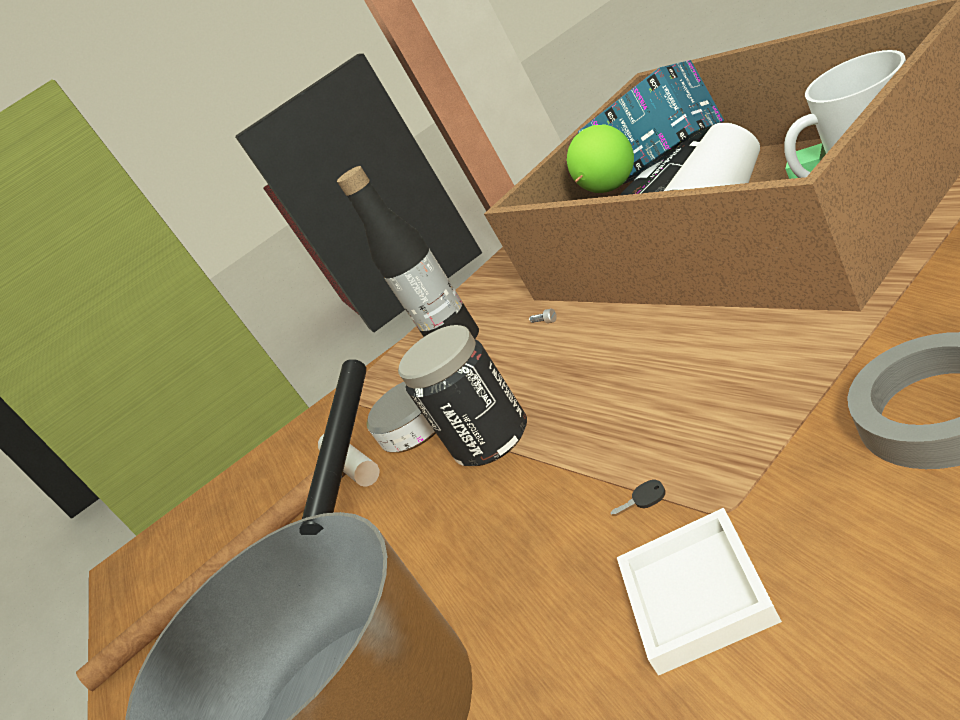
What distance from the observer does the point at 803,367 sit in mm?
688

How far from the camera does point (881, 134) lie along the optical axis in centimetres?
70.5

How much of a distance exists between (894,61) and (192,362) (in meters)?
1.99

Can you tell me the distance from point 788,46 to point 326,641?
2.426ft

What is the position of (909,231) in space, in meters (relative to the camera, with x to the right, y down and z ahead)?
(0.359, -0.107, 0.743)

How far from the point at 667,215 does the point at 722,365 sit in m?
0.14

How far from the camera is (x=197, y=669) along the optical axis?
0.65 m

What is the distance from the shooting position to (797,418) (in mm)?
646

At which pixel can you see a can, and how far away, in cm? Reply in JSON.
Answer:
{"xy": [398, 422], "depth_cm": 87.8}

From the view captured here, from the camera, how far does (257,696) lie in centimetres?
68.0

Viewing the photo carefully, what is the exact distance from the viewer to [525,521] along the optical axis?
714mm

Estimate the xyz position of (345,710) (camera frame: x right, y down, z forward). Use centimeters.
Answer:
(-7.7, 20.0, 50.7)

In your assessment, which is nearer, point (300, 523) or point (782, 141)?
point (300, 523)

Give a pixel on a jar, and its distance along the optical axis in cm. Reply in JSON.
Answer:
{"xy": [463, 396], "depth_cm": 76.3}

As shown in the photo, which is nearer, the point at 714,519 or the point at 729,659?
the point at 729,659

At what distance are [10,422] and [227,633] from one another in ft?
9.21

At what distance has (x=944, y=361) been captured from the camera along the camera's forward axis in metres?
0.60

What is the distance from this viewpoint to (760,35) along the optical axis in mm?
3625
